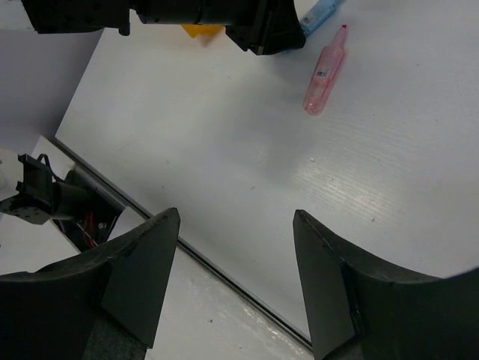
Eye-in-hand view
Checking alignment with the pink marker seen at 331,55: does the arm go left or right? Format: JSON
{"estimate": "right"}
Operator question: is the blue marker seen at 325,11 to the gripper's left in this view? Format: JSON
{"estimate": false}
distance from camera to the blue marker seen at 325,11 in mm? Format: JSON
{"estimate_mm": 361}
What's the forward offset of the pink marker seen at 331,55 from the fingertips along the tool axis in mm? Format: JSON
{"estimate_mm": 249}
